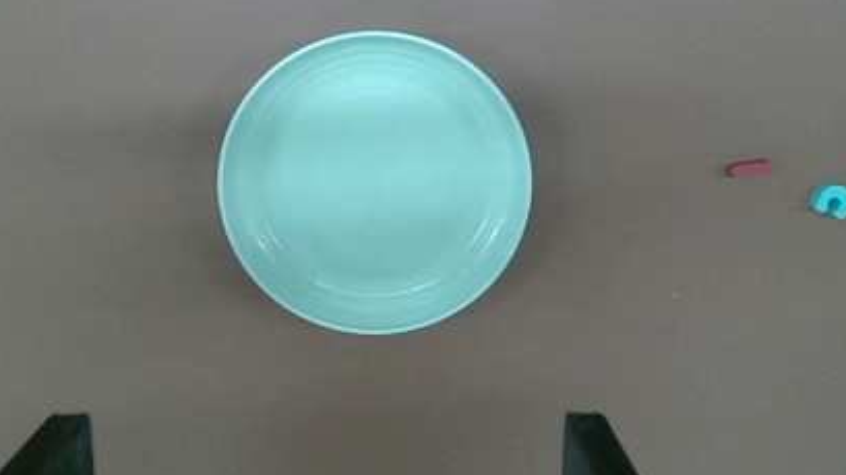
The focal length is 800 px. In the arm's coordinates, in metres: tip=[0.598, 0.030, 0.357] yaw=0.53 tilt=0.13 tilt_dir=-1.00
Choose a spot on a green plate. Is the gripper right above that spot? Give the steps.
Green plate: at (375, 184)
Spot straight below the gripper: (361, 105)
Error right in the image ≈ 0.007 m
Error up in the image ≈ -0.053 m
Image right, in the arm's axes = (cos(yaw), sin(yaw)) = (cos(0.53), sin(0.53)) = (0.863, 0.506)
Image up, in the arm's axes = (-sin(yaw), cos(yaw)) = (-0.506, 0.863)
Move = error right × image right + error up × image up = 0.007 × (0.863, 0.506) + (-0.053) × (-0.506, 0.863) = (0.033, -0.042) m
Target = tip + move = (0.598, 0.030) + (0.033, -0.042) = (0.631, -0.012) m
Length of the move = √(0.033² + (-0.042)²) = 0.053 m
Lined up (within 0.02 m)? 0.053 ≥ 0.02, so no
